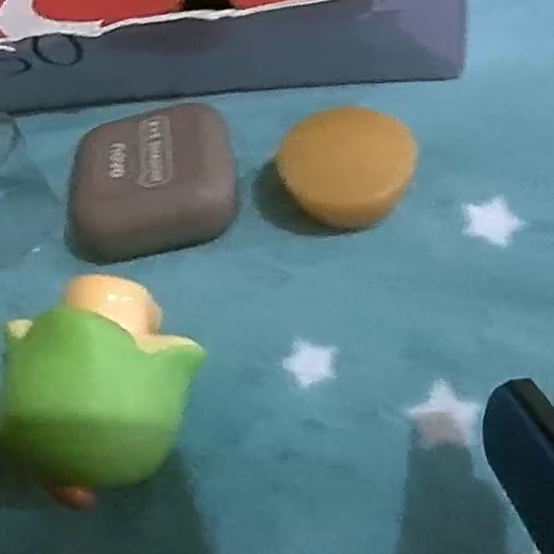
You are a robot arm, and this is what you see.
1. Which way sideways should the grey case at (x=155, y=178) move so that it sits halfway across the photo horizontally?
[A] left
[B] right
B
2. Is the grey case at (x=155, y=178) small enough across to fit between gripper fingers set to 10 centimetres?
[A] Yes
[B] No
A
